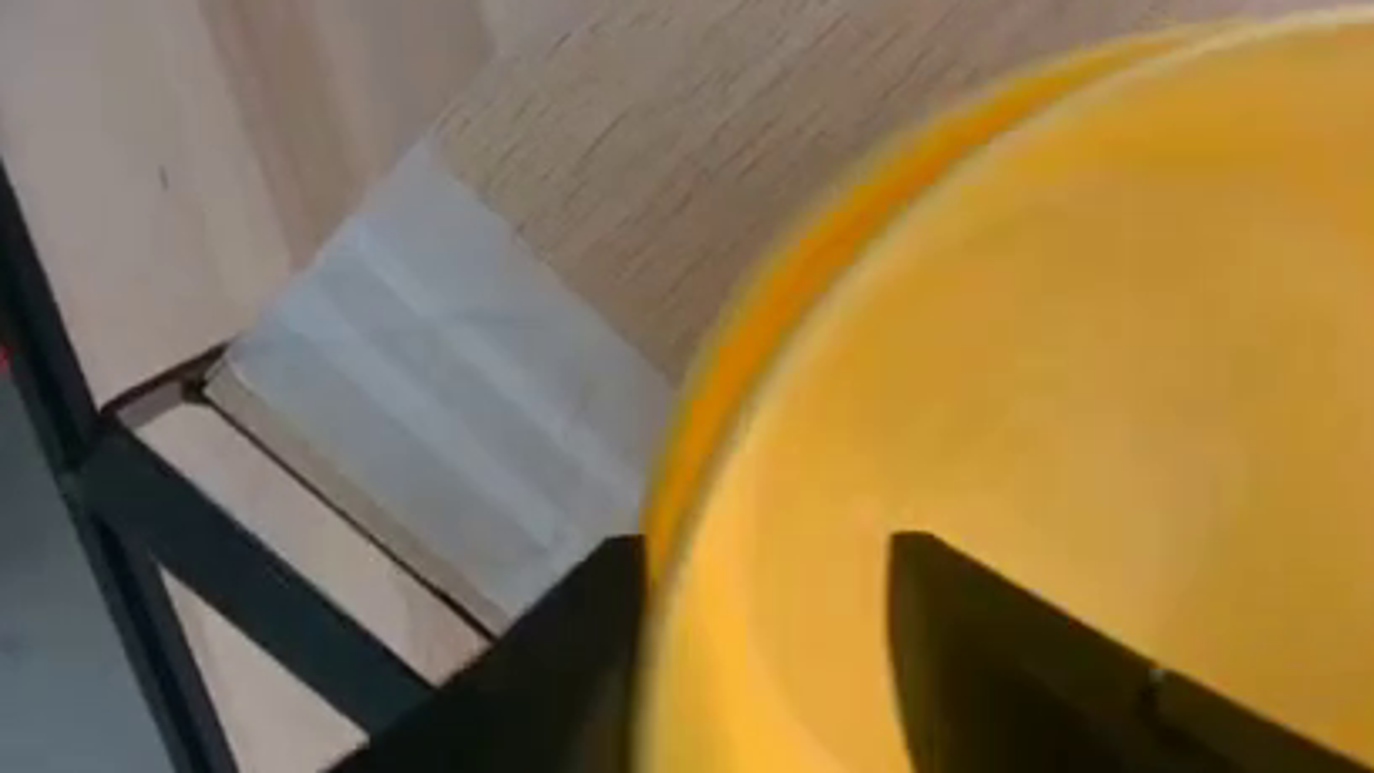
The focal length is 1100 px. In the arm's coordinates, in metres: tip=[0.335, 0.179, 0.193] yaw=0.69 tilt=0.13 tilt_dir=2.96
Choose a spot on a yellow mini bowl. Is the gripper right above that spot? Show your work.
Yellow mini bowl: at (1264, 327)
Spot straight below the gripper: (795, 503)
Offset right in the image ≈ 0.058 m
Offset up in the image ≈ 0.021 m
Image right, in the arm's axes = (cos(yaw), sin(yaw)) = (cos(0.69), sin(0.69)) = (0.771, 0.637)
Image up, in the arm's axes = (-sin(yaw), cos(yaw)) = (-0.637, 0.771)
Move = offset right × image right + offset up × image up = 0.058 × (0.771, 0.637) + 0.021 × (-0.637, 0.771) = (0.031, 0.053) m
Target = tip + move = (0.335, 0.179) + (0.031, 0.053) = (0.366, 0.232) m
Distance to move = √(0.031² + 0.053²) = 0.061 m
Lined up (within 0.02 m)? 0.061 ≥ 0.02, so no
